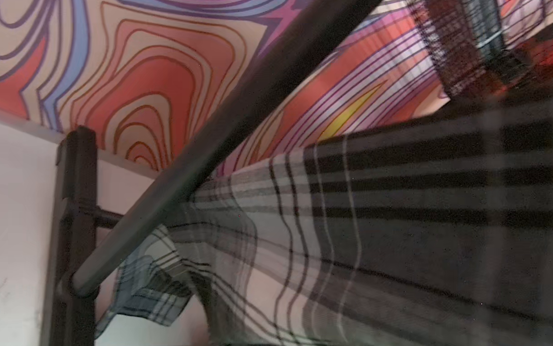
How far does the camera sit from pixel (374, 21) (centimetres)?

Approximately 46.4 cm.

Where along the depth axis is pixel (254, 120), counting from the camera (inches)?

Estimated at 6.2 in.

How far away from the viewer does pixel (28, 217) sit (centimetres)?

It's about 26.5 cm away.

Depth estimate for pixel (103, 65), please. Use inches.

13.8 in from the camera.

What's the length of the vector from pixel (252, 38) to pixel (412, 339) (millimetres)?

Roughly 390 mm.

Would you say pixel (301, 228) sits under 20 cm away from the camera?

Yes

